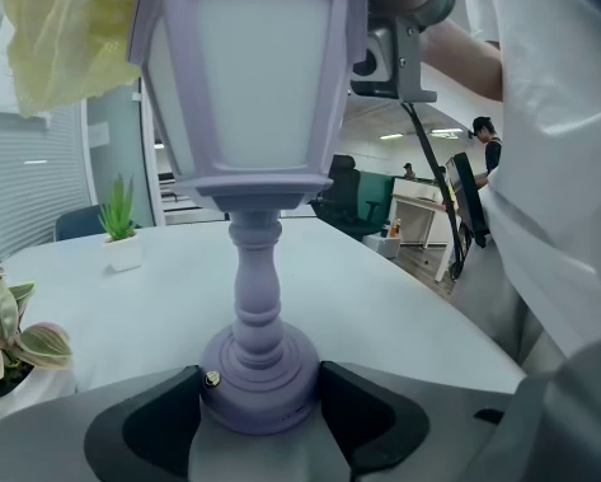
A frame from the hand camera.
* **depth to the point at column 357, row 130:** 338.8 cm.
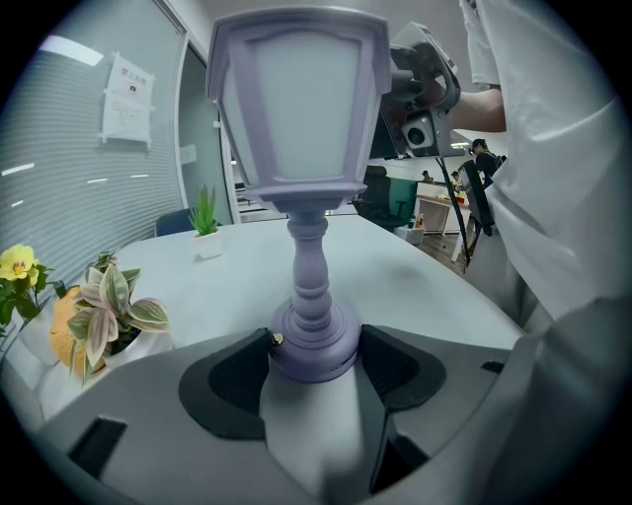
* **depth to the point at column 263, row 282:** 18.6 cm.
